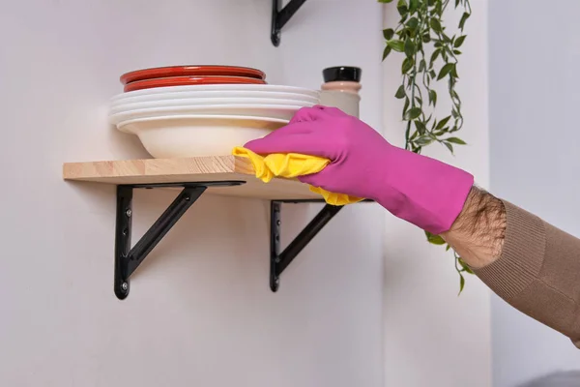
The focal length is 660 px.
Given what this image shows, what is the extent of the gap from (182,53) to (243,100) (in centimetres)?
35

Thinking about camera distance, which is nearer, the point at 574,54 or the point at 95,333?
the point at 95,333

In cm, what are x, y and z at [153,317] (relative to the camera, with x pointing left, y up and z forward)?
(20, -18, 97)

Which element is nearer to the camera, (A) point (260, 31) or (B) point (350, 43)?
(A) point (260, 31)

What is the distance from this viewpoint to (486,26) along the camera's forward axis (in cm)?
161

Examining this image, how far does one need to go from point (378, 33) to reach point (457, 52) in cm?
44

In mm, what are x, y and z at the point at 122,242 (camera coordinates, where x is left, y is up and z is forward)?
(229, -67, 906)

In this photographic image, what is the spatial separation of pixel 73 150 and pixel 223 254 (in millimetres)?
363

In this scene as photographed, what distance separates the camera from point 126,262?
0.90 meters

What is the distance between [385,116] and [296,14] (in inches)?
17.7

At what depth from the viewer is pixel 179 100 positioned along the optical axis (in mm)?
747

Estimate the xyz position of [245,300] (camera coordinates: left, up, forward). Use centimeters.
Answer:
(8, -19, 117)

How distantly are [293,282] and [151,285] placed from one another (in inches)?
16.3

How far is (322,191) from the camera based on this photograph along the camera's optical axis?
75 centimetres

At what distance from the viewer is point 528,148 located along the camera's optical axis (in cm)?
174

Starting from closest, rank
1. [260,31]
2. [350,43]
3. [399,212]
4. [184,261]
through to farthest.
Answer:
1. [399,212]
2. [184,261]
3. [260,31]
4. [350,43]

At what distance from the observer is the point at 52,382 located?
0.80 meters

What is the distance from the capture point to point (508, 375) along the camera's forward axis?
1.65m

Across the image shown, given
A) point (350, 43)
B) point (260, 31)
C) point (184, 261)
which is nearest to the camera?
point (184, 261)

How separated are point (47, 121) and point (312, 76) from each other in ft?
2.30

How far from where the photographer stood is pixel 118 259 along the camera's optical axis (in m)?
0.90

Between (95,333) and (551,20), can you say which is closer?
(95,333)

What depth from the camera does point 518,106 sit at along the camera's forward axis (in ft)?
5.67
